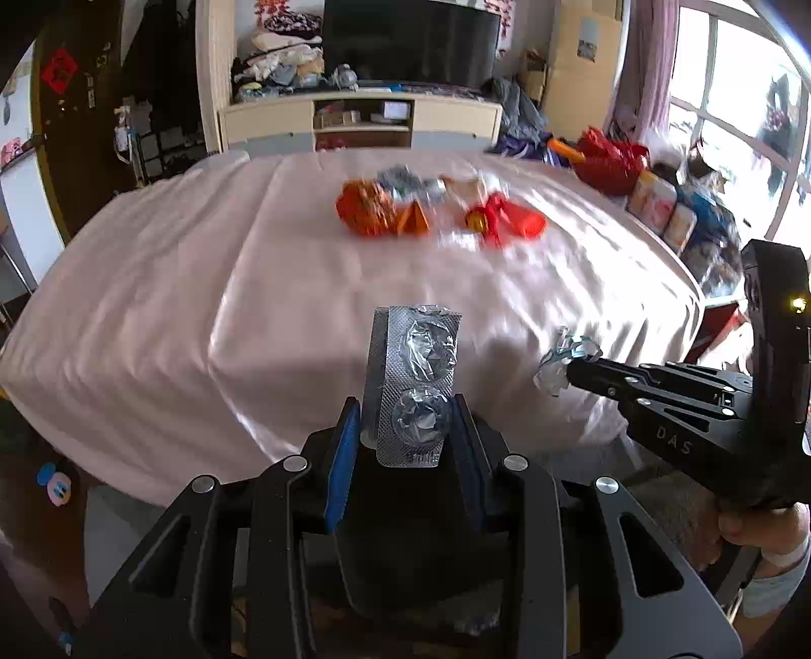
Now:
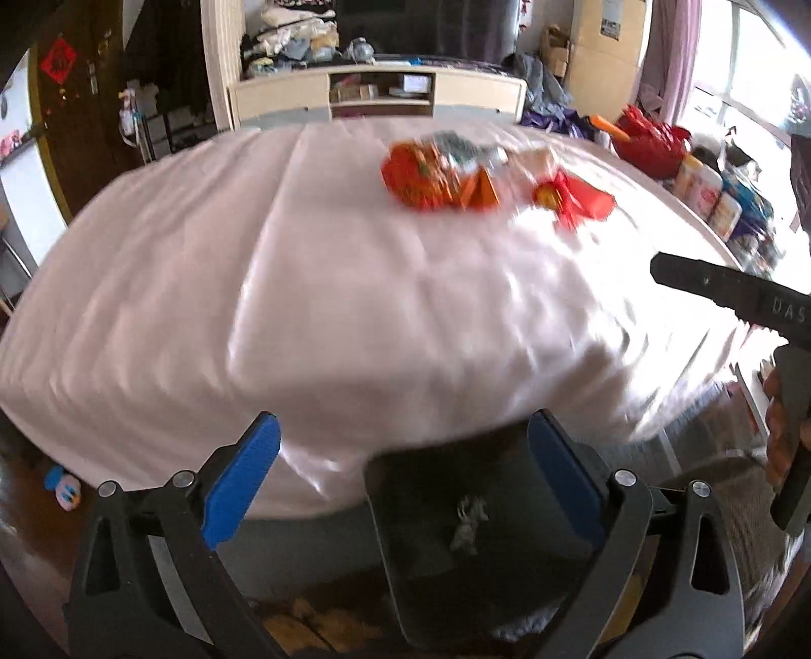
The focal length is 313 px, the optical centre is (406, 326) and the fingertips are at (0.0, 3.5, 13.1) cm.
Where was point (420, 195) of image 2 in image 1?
[363, 225]
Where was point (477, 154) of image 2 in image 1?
[419, 186]
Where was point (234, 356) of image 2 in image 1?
[214, 345]
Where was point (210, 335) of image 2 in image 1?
[198, 331]
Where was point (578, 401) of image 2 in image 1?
[504, 396]
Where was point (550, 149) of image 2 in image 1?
[486, 178]
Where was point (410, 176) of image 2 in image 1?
[355, 210]
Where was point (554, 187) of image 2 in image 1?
[482, 212]
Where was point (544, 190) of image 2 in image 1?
[473, 216]
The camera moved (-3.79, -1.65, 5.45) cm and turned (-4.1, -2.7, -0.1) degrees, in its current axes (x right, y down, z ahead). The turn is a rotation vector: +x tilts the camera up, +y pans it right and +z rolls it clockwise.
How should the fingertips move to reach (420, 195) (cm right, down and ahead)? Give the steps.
Match in image 1: (363, 225)
Lens distortion: too large to triangulate
Depth by eye ≈ 22.8 cm
Right of the camera ≈ 1.2 cm
Down from the camera ≈ -10.2 cm
Offset = (right, down, depth) - fingertips = (1.2, -10.2, 22.8) - (0.0, 3.5, 13.1) = (1.2, -13.7, 9.7) cm
Between the fingers? no
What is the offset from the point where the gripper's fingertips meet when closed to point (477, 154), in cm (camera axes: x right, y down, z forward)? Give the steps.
Match in image 1: (419, 186)
Lens distortion: too large to triangulate
Depth by eye ≈ 26.0 cm
Right of the camera ≈ 6.8 cm
Down from the camera ≈ -16.3 cm
Offset = (right, down, depth) - fingertips = (6.8, -16.3, 26.0) - (0.0, 3.5, 13.1) = (6.8, -19.8, 12.9) cm
Between the fingers? no
